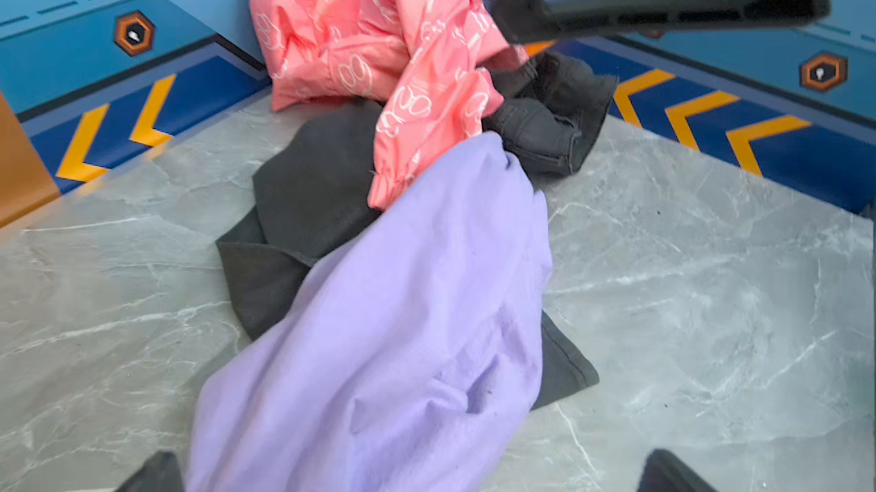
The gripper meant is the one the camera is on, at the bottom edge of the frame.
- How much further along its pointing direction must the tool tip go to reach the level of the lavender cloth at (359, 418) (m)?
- approximately 0.139 metres
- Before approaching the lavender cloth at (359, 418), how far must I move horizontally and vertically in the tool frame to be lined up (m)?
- left by 0.033 metres, then down by 0.142 metres
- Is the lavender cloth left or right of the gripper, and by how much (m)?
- left by 0.033 metres
